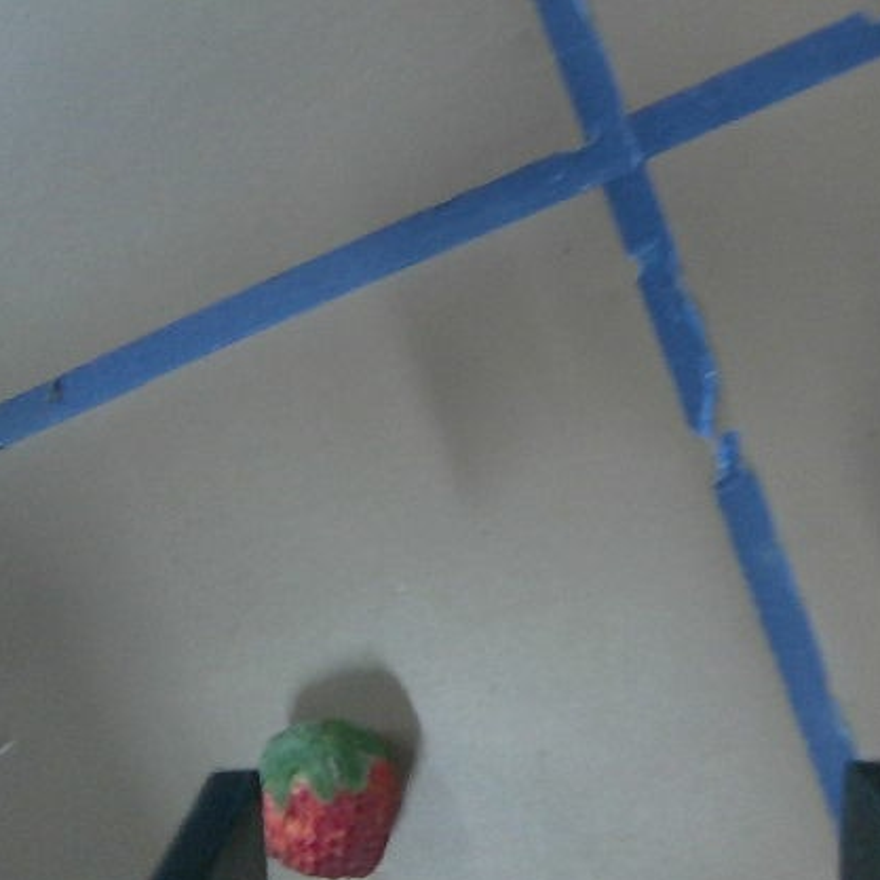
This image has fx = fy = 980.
Input: Is the small red strawberry right of the gripper or left of it?
Output: left
Input: How far forward is the small red strawberry, measured from the fingertips along where the gripper points (centimetres)? Digits only.
Output: 4.7
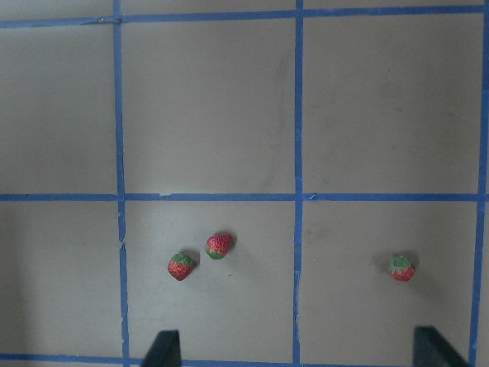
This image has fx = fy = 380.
Input: Is the strawberry located at (180,266) right of the gripper or left of it?
Output: left
Input: How far forward is the strawberry located at (180,266), measured from the fingertips along where the gripper points (centimetres)? Digits only.
Output: 33.6
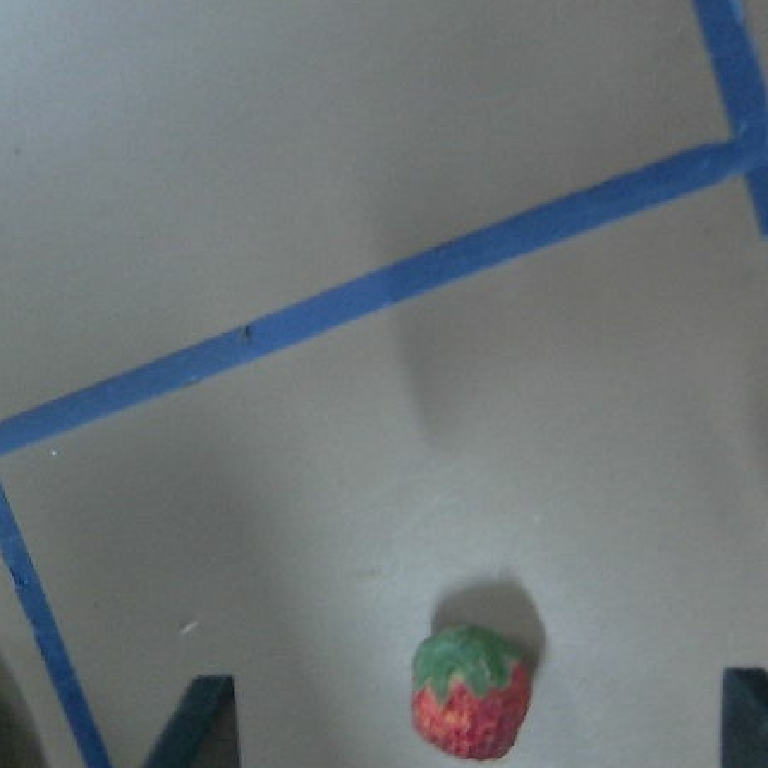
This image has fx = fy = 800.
Input: How far forward is the small red strawberry, measured from the fingertips along where the gripper points (centimetres)? Digits only.
Output: 3.9
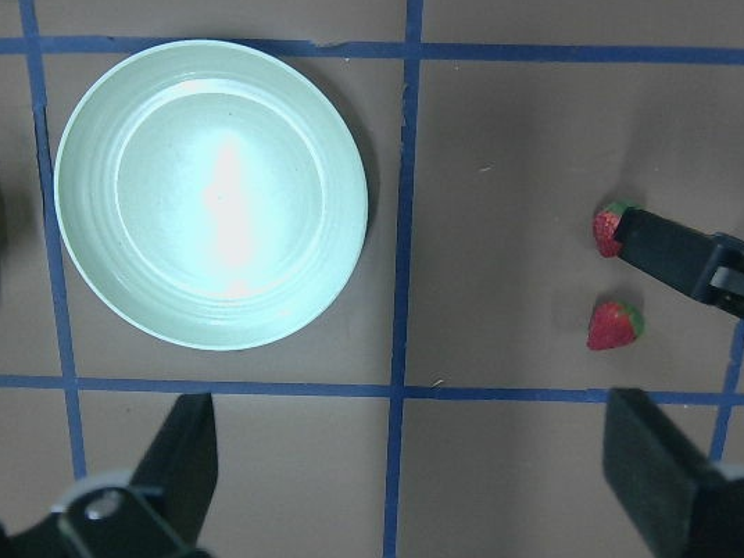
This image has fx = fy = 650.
Input: How far forward is the small red strawberry located at (618,324), measured from the fingertips along where the gripper points (centimetres)? Digits only.
Output: 27.3
